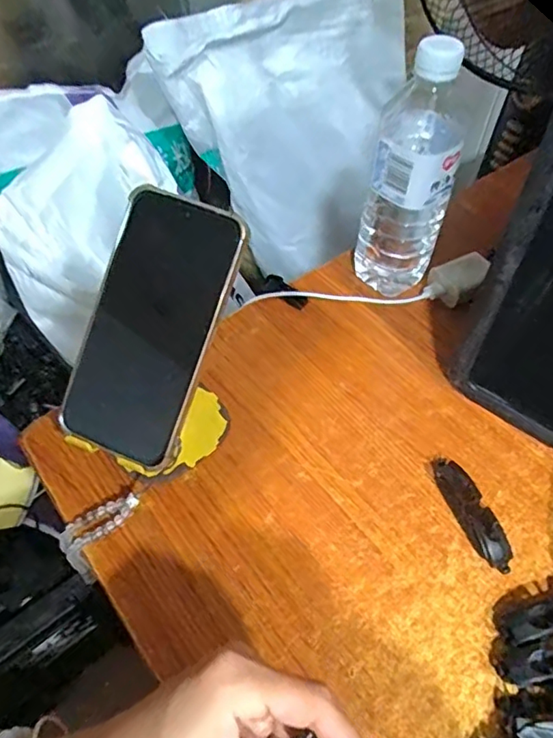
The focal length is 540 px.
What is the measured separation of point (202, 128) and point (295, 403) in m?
0.596

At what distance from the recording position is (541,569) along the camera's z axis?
1.196 feet

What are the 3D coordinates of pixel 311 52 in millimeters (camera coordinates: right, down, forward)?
(54, -482, 821)

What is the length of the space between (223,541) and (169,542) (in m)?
0.037

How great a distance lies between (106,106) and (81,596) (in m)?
0.631

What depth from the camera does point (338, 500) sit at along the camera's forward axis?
1.284 feet

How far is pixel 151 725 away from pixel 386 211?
0.415 meters

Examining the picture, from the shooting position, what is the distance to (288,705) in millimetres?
218

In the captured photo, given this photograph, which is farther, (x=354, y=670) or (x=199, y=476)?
(x=199, y=476)

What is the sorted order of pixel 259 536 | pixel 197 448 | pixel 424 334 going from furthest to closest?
pixel 424 334 → pixel 197 448 → pixel 259 536

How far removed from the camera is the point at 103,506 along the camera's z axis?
0.375 m

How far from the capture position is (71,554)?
0.373 m

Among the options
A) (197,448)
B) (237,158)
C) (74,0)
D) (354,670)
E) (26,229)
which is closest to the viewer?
(354,670)

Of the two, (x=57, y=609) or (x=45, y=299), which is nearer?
(x=45, y=299)

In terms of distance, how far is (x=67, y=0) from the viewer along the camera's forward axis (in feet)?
5.576

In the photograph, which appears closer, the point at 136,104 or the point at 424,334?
the point at 424,334

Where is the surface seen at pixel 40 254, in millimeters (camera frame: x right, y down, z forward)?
(-279, -136, 642)

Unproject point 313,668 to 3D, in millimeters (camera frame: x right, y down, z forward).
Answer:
(22, 178, 326)

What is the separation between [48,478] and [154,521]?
0.091m

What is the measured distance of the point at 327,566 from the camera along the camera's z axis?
36.2 cm

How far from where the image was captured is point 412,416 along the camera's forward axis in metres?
0.437

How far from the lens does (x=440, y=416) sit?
43.7 cm

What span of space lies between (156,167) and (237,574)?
543mm
